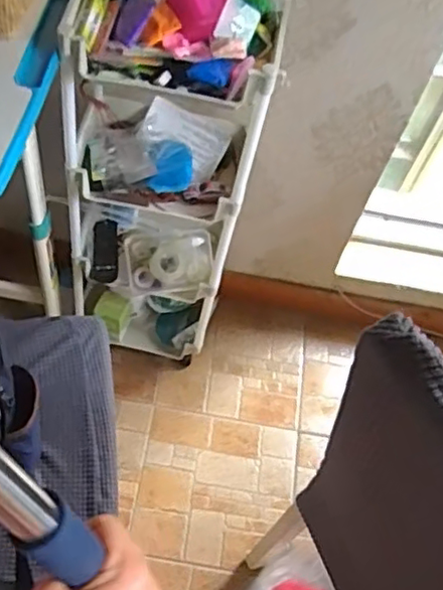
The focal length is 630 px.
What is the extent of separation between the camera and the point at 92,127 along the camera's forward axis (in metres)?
1.141

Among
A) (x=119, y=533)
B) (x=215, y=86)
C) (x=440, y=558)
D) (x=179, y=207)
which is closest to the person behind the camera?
(x=119, y=533)

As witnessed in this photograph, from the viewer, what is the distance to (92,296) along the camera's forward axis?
4.938 feet

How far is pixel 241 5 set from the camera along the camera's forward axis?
89.7 centimetres

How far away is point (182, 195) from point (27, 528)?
855mm

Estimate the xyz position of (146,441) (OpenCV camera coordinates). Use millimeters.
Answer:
(-168, 327, 1364)

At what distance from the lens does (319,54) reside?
42.91 inches

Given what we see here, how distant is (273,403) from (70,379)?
2.170ft

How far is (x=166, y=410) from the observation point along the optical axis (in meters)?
1.420

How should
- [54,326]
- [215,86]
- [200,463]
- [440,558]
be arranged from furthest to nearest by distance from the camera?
[200,463], [54,326], [215,86], [440,558]

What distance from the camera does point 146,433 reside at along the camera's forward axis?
4.519ft

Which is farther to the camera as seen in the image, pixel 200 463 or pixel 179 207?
pixel 200 463

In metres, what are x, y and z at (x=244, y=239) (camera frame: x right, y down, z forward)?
(0.044, -0.116, 1.424)

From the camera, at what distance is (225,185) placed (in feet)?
3.607

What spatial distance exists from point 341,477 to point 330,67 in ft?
2.168

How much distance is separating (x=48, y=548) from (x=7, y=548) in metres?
0.560

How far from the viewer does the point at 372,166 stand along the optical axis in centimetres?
125.6

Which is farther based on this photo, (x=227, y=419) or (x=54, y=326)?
(x=227, y=419)

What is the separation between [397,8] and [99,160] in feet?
1.675

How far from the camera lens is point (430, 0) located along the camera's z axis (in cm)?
100.2

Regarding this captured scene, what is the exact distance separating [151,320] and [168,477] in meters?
0.370

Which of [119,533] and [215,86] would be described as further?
[215,86]

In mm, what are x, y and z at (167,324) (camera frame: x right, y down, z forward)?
(-131, 75, 1486)
